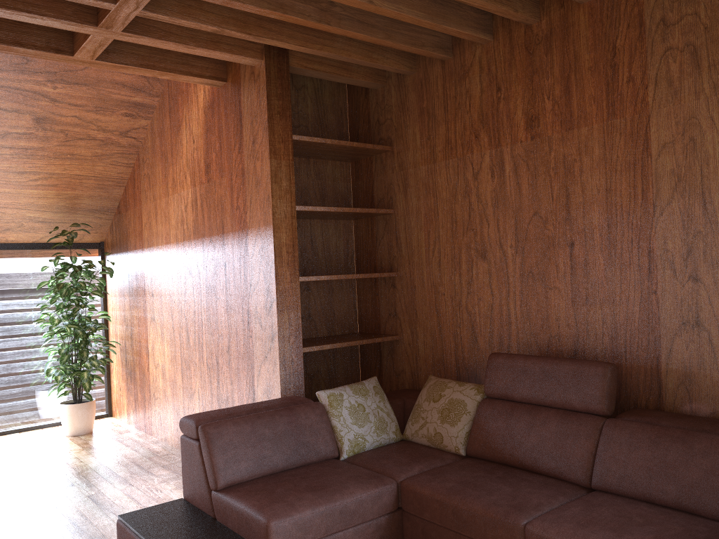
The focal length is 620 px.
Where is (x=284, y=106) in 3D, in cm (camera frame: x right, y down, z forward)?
(-45, -88, 328)

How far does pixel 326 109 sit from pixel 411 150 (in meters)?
0.71

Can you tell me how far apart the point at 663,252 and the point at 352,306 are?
2043mm

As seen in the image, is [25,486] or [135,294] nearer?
[25,486]

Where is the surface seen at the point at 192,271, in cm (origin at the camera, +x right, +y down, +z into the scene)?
(-115, -1, 404)

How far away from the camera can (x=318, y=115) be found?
3.92 meters

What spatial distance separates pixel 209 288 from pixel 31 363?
2.36 metres

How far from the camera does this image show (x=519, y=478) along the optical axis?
2.46 metres

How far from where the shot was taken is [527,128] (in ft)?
9.75

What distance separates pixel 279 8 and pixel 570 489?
2.28 m

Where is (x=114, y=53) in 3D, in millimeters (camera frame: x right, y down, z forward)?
(-1304, -1120, 3176)

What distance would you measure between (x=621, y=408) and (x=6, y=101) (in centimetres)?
398

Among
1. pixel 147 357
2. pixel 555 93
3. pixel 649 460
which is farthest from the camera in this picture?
pixel 147 357

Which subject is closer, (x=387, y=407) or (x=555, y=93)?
(x=555, y=93)

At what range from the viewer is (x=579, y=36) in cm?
274

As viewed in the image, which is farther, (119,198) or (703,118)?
(119,198)

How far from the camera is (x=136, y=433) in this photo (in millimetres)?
4875

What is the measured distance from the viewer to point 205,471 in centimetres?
262

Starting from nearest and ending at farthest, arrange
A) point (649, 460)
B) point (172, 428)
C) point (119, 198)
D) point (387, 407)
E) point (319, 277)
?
point (649, 460) → point (387, 407) → point (319, 277) → point (172, 428) → point (119, 198)

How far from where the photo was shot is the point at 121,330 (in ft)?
17.2

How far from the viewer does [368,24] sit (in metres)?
2.98

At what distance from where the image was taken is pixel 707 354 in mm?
2366

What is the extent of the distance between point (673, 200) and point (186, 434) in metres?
2.26
